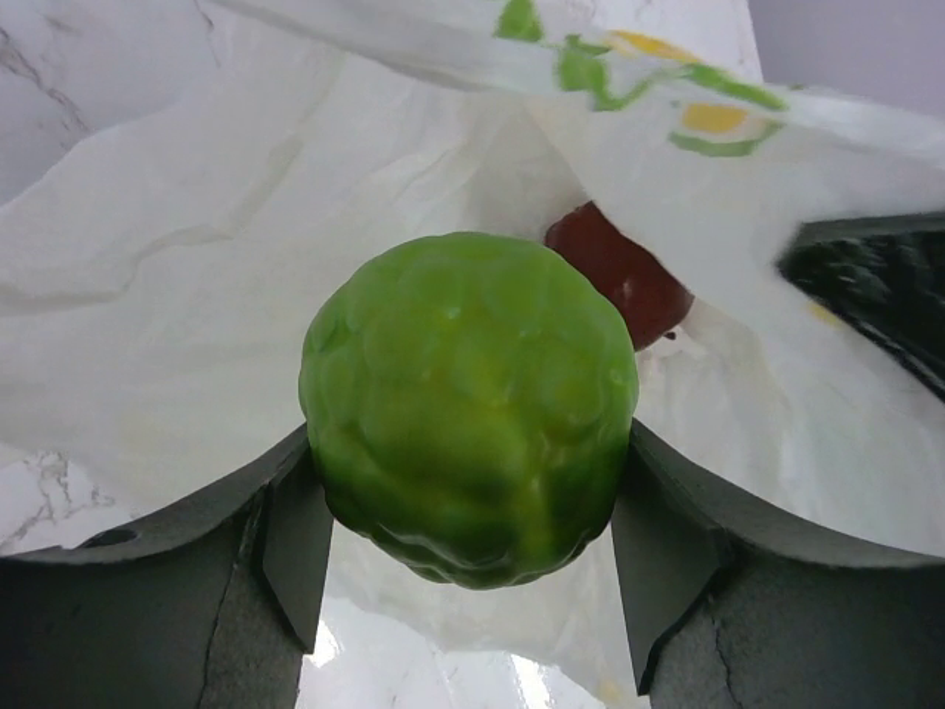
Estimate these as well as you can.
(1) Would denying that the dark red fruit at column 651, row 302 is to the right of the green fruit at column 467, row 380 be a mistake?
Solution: yes
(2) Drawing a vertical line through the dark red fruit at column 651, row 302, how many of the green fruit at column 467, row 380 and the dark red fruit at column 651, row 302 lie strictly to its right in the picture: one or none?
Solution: none
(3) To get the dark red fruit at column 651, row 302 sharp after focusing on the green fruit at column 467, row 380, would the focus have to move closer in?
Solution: no
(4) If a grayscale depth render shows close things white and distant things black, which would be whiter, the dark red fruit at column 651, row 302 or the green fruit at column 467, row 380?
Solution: the green fruit
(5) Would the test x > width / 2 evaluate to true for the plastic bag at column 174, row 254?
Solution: no
